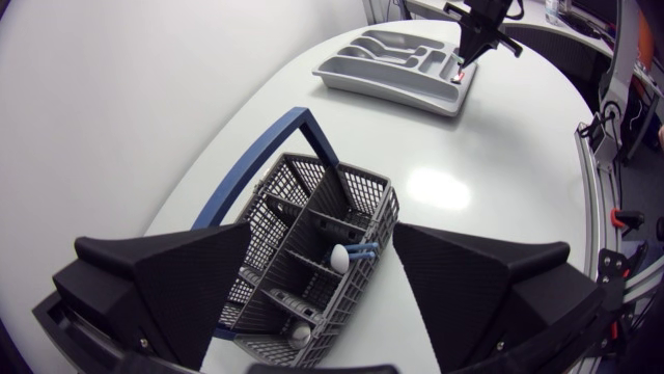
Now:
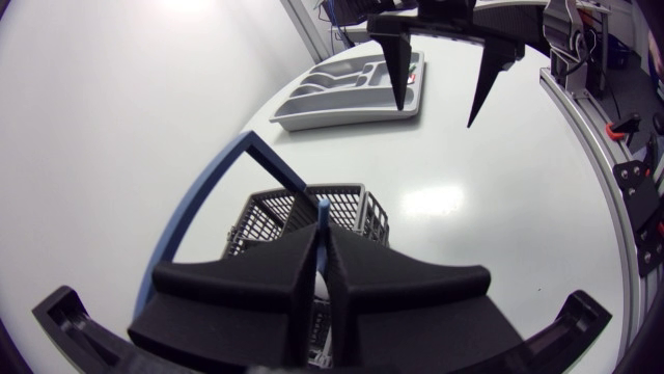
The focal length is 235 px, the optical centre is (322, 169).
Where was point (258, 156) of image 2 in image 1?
[307, 132]
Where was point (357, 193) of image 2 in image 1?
[382, 185]
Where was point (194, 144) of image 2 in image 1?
[229, 76]
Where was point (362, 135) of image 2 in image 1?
[398, 116]
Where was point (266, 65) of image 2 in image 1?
[318, 12]
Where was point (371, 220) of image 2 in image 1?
[387, 212]
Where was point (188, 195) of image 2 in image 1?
[237, 163]
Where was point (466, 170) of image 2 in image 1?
[481, 189]
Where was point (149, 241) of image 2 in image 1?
[165, 163]
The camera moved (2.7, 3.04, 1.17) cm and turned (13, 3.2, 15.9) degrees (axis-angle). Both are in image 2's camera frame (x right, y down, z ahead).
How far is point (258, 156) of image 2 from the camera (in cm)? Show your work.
Match in image 1: (307, 132)
Lens distortion: small
Without the rotation = (307, 132) rotated by (-13, -3.2, -15.9) degrees = (292, 192)
Shift in y = 192 - 156 = 36 px
Pixels from centre = 192 - 169 = 23 px
Depth = (focal length * move down - pixels from centre * move ahead) / shift = (235 * 3.04 - 23 * 1.17) / 36 = (714.4 - 26.91) / 36 = 687.49 / 36 = 19.1 cm
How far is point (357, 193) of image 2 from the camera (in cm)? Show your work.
Match in image 1: (382, 185)
Lens distortion: small
Without the rotation = (382, 185) rotated by (-13, -3.2, -15.9) degrees = (380, 223)
Shift in y = 223 - 193 = 30 px
Pixels from centre = 223 - 169 = 54 px
Depth = (focal length * move down - pixels from centre * move ahead) / shift = (235 * 3.04 - 54 * 1.17) / 30 = (714.4 - 63.18) / 30 = 651.22 / 30 = 21.7 cm
